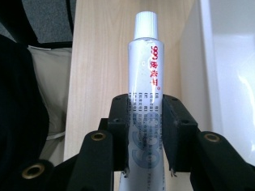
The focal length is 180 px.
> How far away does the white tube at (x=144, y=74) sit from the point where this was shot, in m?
0.10 m
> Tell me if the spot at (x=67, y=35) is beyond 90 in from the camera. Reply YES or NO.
NO
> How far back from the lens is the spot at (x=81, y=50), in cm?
29 cm
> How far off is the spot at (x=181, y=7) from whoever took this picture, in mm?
304 mm
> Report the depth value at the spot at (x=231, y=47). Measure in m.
0.28 m
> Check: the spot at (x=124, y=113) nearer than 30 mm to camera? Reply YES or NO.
NO
